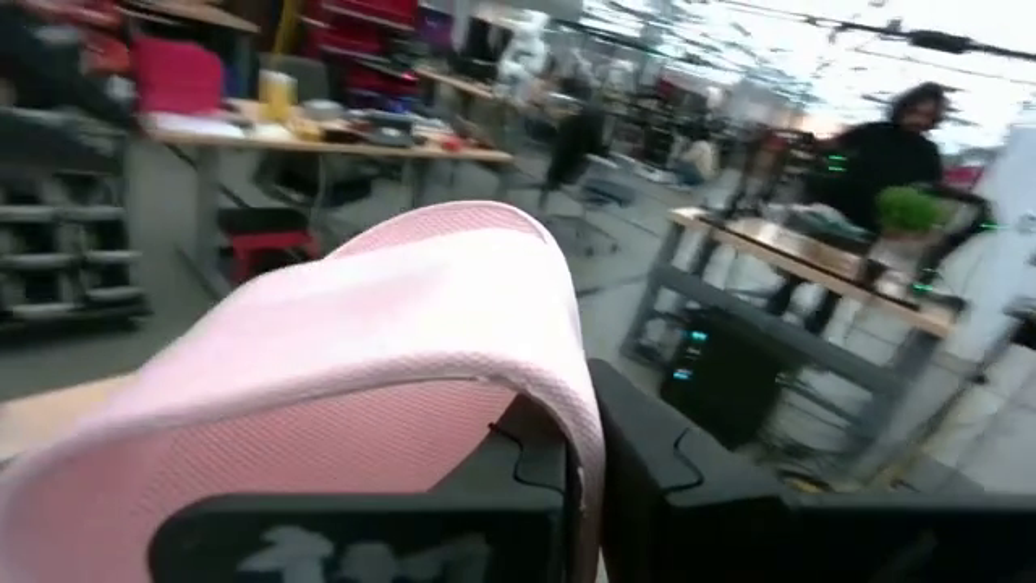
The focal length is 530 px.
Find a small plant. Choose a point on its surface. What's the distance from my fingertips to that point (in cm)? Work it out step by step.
Where the fingertips would meet: pixel (569, 385), depth ≈ 10.9 cm
Small plant: pixel (912, 211), depth ≈ 208.7 cm
Ahead = object depth - fingertip depth = 208.7 - 10.9 = 197.8 cm
Right of the fingertips ≈ 156.9 cm
Down from the fingertips ≈ -35.7 cm
Distance = √(ahead² + right² + down²) = √(197.8² + 156.9² + (-35.7)²) = 255.0 cm
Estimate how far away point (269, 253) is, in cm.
245.4
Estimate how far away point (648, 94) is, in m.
4.60
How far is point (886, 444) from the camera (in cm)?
232.6
